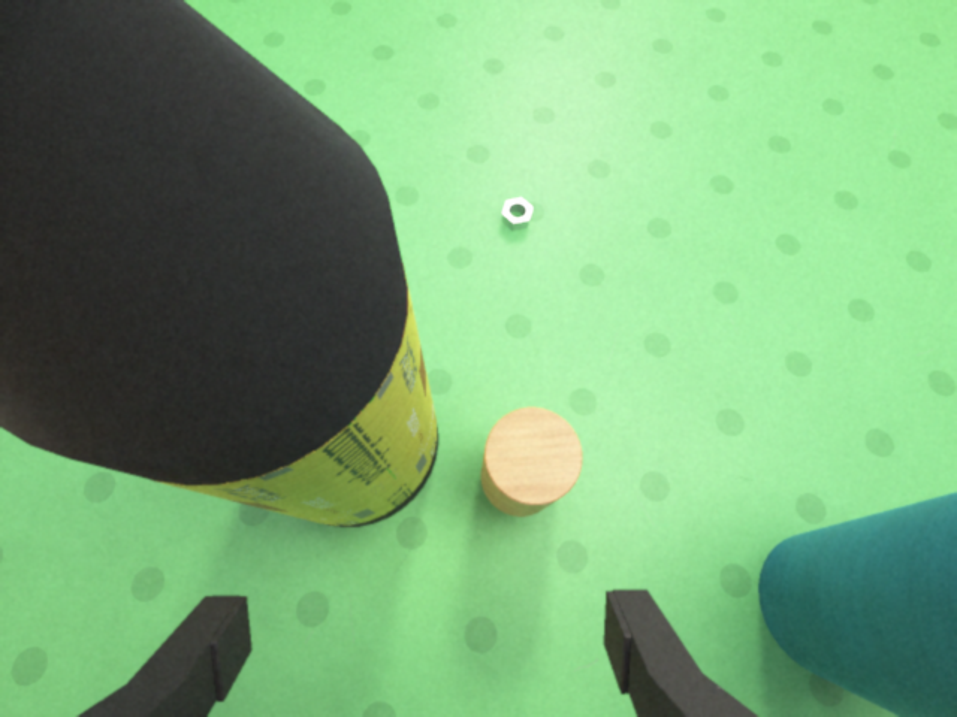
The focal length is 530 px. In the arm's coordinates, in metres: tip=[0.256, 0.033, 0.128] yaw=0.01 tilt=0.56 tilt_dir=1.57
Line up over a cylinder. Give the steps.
Cylinder: pixel (530, 460)
Where the gripper would land: (443, 596)
Error right in the picture: about 0.028 m
Error up in the picture: about 0.041 m
Picture right, in the arm's axes = (cos(yaw), sin(yaw)) = (cos(0.01), sin(0.01)) = (1.000, 0.010)
Picture up, in the arm's axes = (-sin(yaw), cos(yaw)) = (-0.010, 1.000)
Move = error right * picture right + error up * picture up = 0.028 * (1.000, 0.010) + 0.041 * (-0.010, 1.000) = (0.028, 0.041) m
Goal = tip + move = (0.256, 0.033) + (0.028, 0.041) = (0.284, 0.074) m
Length of the move = sqrt(0.028^2 + 0.041^2) = 0.050 m
Already lined up (within 0.02 m)? 0.050 >= 0.02, so no
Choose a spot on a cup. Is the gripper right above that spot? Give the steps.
Cup: pixel (872, 605)
Where the gripper would land: (443, 596)
Error right in the picture: about 0.111 m
Error up in the picture: about 0.000 m
Picture right, in the arm's axes = (cos(yaw), sin(yaw)) = (cos(0.01), sin(0.01)) = (1.000, 0.010)
Picture up, in the arm's axes = (-sin(yaw), cos(yaw)) = (-0.010, 1.000)
Move = error right * picture right + error up * picture up = 0.111 * (1.000, 0.010) + 0.000 * (-0.010, 1.000) = (0.111, 0.001) m
Goal = tip + move = (0.256, 0.033) + (0.111, 0.001) = (0.367, 0.034) m
Length of the move = sqrt(0.111^2 + 0.001^2) = 0.111 m
Lined up (within 0.02 m)? 0.111 >= 0.02, so no
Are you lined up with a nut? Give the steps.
Nut: pixel (521, 208)
Where the gripper would land: (443, 596)
Error right in the picture: about 0.036 m
Error up in the picture: about 0.169 m
Picture right, in the arm's axes = (cos(yaw), sin(yaw)) = (cos(0.01), sin(0.01)) = (1.000, 0.010)
Picture up, in the arm's axes = (-sin(yaw), cos(yaw)) = (-0.010, 1.000)
Move = error right * picture right + error up * picture up = 0.036 * (1.000, 0.010) + 0.169 * (-0.010, 1.000) = (0.034, 0.169) m
Goal = tip + move = (0.256, 0.033) + (0.034, 0.169) = (0.290, 0.202) m
Length of the move = sqrt(0.034^2 + 0.169^2) = 0.172 m
Lined up (within 0.02 m)? 0.172 >= 0.02, so no
